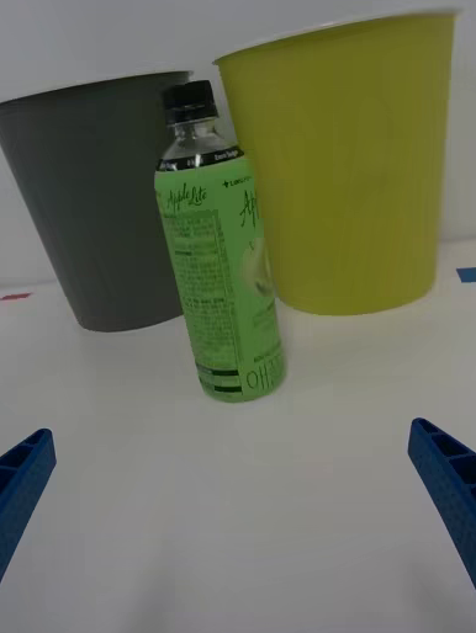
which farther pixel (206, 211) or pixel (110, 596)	pixel (206, 211)
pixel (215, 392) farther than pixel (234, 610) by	0.140 metres
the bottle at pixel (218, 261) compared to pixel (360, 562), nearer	pixel (360, 562)
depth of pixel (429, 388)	0.313 metres
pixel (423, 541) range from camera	0.213 metres
